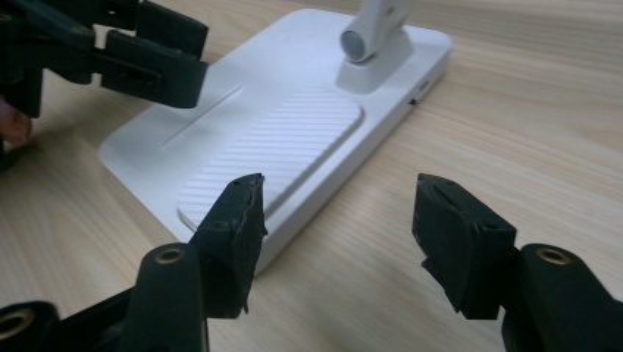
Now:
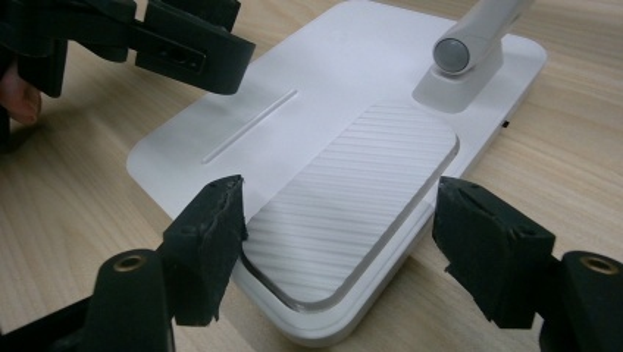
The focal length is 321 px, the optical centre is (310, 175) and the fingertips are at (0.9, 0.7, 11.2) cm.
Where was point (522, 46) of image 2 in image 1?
[429, 36]
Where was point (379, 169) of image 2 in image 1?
[293, 139]
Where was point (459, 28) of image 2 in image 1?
[353, 22]
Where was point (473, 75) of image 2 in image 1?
[378, 61]
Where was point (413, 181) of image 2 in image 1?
[318, 146]
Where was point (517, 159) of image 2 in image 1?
[428, 125]
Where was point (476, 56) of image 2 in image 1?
[370, 44]
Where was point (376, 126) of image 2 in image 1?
[297, 108]
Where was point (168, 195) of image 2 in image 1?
[134, 178]
